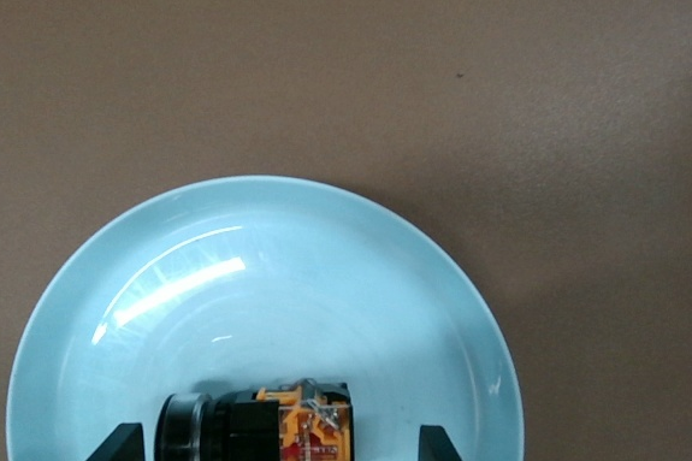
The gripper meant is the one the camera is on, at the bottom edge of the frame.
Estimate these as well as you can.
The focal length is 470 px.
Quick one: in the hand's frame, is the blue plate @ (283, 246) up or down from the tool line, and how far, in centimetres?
The gripper should go 7.2 cm up.
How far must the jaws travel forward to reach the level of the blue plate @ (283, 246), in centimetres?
The blue plate @ (283, 246): 1.4 cm.
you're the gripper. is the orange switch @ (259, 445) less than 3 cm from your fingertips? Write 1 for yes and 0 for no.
1
